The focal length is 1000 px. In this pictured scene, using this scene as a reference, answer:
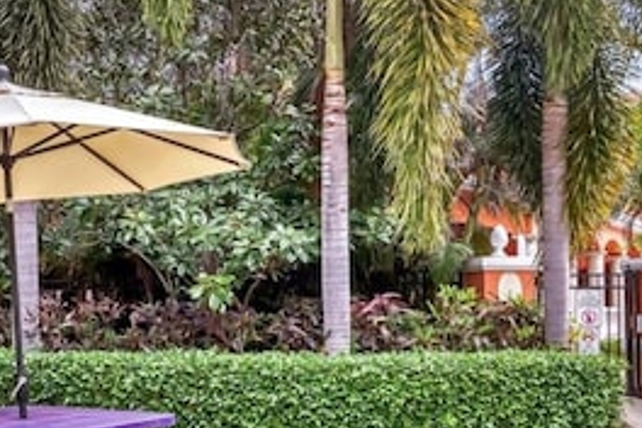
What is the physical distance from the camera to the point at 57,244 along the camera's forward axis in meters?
12.4

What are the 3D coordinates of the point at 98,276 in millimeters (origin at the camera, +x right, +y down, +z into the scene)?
(-3146, 870, 13818)

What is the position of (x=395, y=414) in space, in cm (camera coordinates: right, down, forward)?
(61, 170, 847)

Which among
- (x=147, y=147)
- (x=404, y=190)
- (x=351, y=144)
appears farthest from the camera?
(x=351, y=144)

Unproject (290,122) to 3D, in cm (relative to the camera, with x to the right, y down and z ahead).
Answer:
(-39, -110, 1234)

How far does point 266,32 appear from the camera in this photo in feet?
43.6

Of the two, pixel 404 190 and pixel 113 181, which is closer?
pixel 113 181

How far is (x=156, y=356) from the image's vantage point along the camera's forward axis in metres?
9.06

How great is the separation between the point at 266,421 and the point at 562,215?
13.6ft

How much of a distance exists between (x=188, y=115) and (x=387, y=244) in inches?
120

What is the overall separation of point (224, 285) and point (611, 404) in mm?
3837

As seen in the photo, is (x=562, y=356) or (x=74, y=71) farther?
(x=74, y=71)

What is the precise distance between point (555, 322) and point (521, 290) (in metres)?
2.97

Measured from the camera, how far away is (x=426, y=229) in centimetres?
850

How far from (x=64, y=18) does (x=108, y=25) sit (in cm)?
244

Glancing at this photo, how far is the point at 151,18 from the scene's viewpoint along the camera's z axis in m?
8.35

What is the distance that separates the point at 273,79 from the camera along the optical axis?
43.2 feet

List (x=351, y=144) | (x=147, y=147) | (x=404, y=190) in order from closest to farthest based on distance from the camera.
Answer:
(x=147, y=147), (x=404, y=190), (x=351, y=144)

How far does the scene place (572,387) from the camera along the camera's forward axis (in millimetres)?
9298

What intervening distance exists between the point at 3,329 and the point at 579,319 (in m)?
6.65

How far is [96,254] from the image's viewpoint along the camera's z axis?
13043 mm

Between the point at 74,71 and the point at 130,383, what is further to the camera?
the point at 74,71

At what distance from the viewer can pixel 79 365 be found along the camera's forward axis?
895 cm
